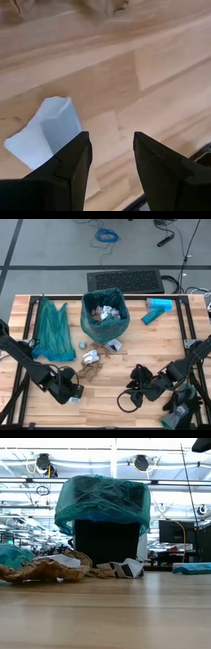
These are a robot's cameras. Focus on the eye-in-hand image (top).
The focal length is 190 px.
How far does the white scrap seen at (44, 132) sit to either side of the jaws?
The lateral shift required before the jaws line up with the white scrap seen at (44, 132) is 5.1 cm left.

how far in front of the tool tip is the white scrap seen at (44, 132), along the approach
Projected onto the approach axis, the distance from the fingertips to the white scrap seen at (44, 132) comes to 4.0 cm.

